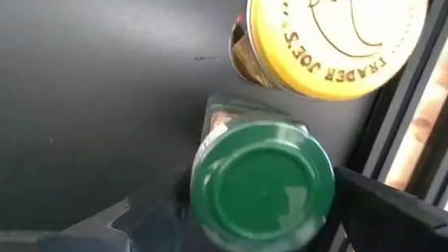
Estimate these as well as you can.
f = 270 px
how far the yellow-lidded jar near (337,31) from the green-lidded jar near (263,186) Answer: 5.0 cm
how far the point at (55,204) from the point at (206,164) Answer: 16.7 cm
how far the point at (188,235) from the point at (56,217) Answer: 9.5 cm
